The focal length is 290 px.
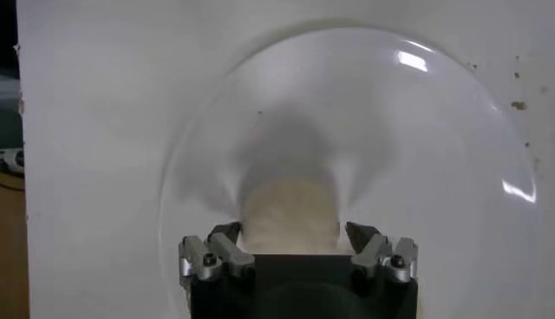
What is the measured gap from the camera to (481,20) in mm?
276

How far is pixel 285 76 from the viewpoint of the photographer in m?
0.24

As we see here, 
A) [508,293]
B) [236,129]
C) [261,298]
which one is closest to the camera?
[261,298]

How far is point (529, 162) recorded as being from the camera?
275 millimetres

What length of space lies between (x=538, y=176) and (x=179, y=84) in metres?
0.35

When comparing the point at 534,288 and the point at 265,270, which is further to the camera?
the point at 534,288

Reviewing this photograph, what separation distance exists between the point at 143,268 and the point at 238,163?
11.9 centimetres

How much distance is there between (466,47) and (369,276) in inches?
9.82

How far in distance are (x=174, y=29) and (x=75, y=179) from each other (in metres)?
0.15

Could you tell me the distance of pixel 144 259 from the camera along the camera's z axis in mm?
241

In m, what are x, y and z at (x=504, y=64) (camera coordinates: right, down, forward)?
(0.217, -0.095, 0.276)

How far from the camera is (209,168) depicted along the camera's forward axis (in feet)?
0.77

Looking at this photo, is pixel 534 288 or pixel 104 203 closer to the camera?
pixel 104 203

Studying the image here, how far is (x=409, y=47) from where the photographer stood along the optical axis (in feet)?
0.79

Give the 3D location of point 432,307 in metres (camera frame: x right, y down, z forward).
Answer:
(0.138, 0.131, 0.260)

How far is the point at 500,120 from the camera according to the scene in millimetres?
247

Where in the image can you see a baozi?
[290, 212]

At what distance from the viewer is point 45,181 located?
0.776 ft
